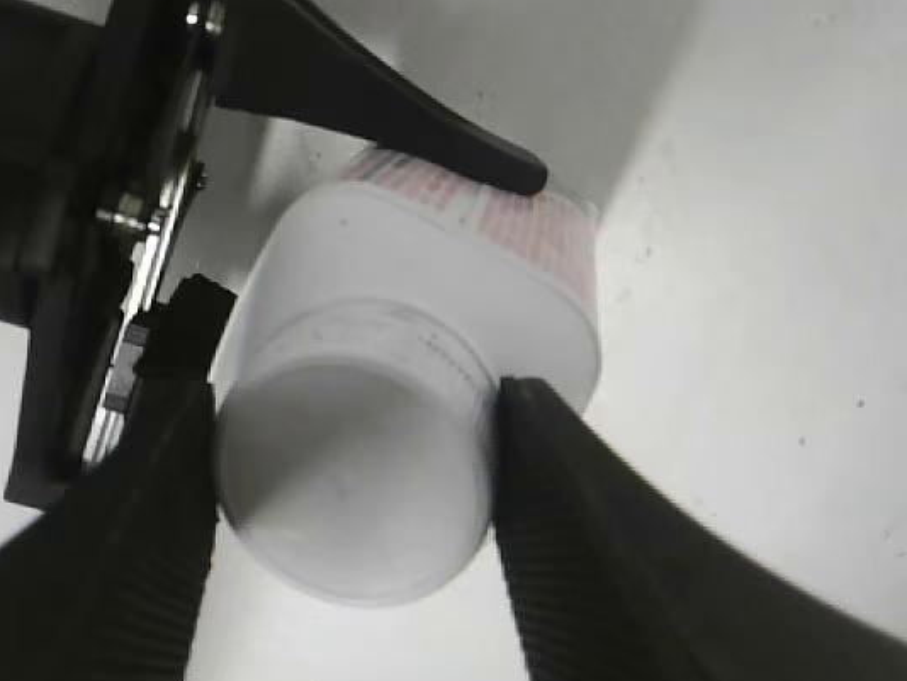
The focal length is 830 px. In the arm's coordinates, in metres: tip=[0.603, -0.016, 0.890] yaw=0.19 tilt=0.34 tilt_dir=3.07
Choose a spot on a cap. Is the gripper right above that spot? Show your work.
Cap: pixel (349, 483)
Going straight down, the gripper lands at: (359, 442)
Error right in the image ~ 0.004 m
Error up in the image ~ 0.005 m (as if seen from straight overhead; perspective puts the point's pixel below the landing spot)
Image right, in the arm's axes = (cos(yaw), sin(yaw)) = (cos(0.19), sin(0.19)) = (0.982, 0.189)
Image up, in the arm's axes = (-sin(yaw), cos(yaw)) = (-0.189, 0.982)
Move = error right * image right + error up * image up = 0.004 * (0.982, 0.189) + 0.005 * (-0.189, 0.982) = (0.003, 0.006) m
Target = tip + move = (0.603, -0.016) + (0.003, 0.006) = (0.606, -0.010) m
Length of the move = sqrt(0.003**2 + 0.006**2) = 0.007 m
Lined up (within 0.02 m)? 0.007 < 0.02, so yes
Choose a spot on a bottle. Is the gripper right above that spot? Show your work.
Bottle: pixel (500, 274)
Going straight down, the gripper lands at: (359, 442)
Error right in the image ~ 0.017 m
Error up in the image ~ 0.024 m
Image right, in the arm's axes = (cos(yaw), sin(yaw)) = (cos(0.19), sin(0.19)) = (0.982, 0.189)
Image up, in the arm's axes = (-sin(yaw), cos(yaw)) = (-0.189, 0.982)
Move = error right * image right + error up * image up = 0.017 * (0.982, 0.189) + 0.024 * (-0.189, 0.982) = (0.012, 0.027) m
Target = tip + move = (0.603, -0.016) + (0.012, 0.027) = (0.615, 0.011) m
Length of the move = sqrt(0.012**2 + 0.027**2) = 0.030 m
Lined up (within 0.02 m)? 0.030 >= 0.02, so no
